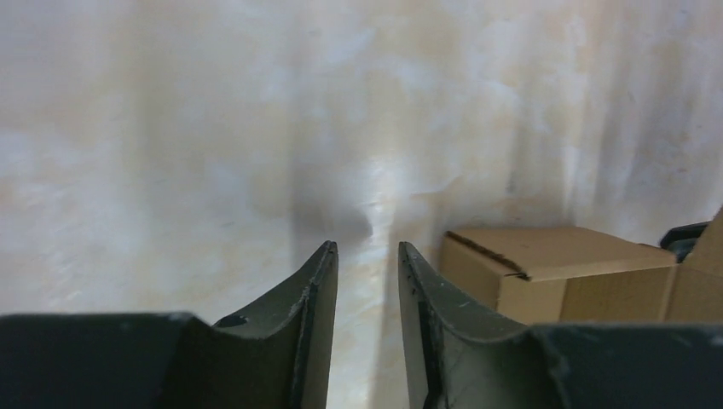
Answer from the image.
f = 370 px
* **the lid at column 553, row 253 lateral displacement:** 7.9 cm right.
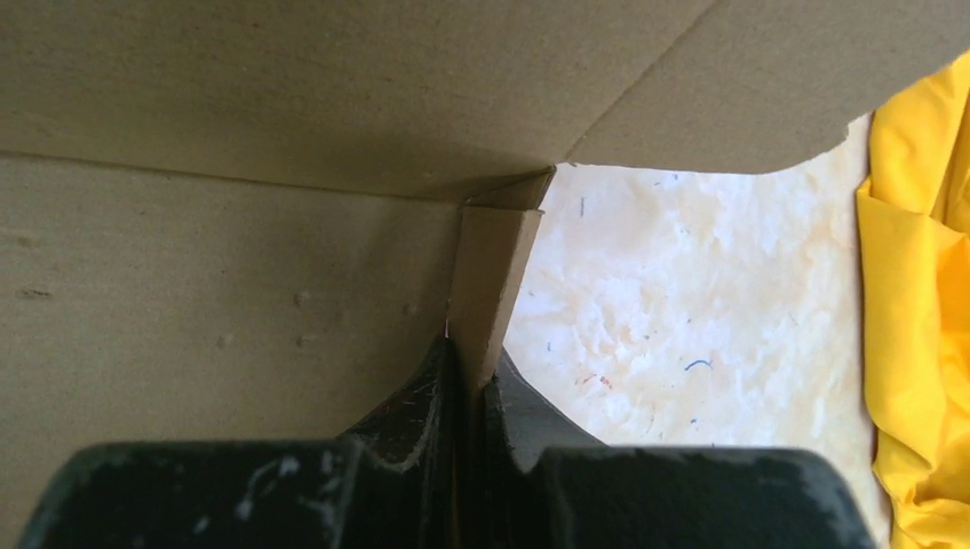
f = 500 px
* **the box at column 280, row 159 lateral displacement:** 4.2 cm left.
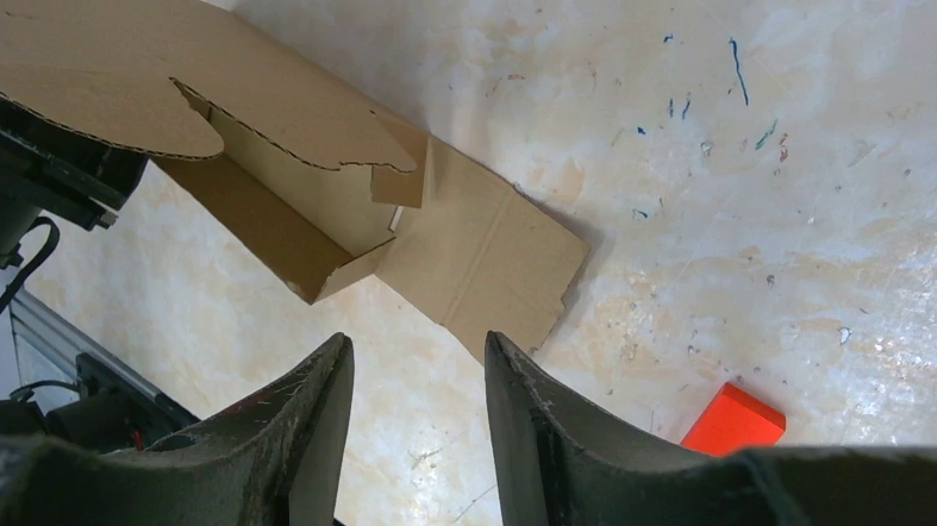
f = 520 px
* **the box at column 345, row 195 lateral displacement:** 4.8 cm left.
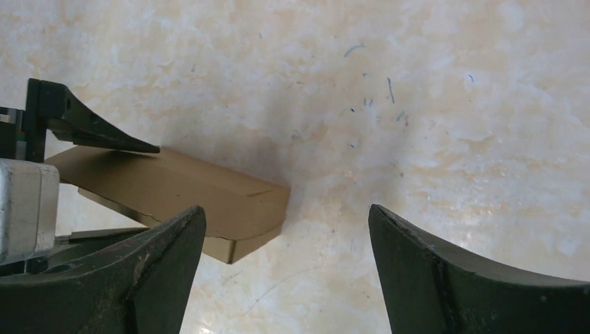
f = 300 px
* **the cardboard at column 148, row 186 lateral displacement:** 10.5 cm left.
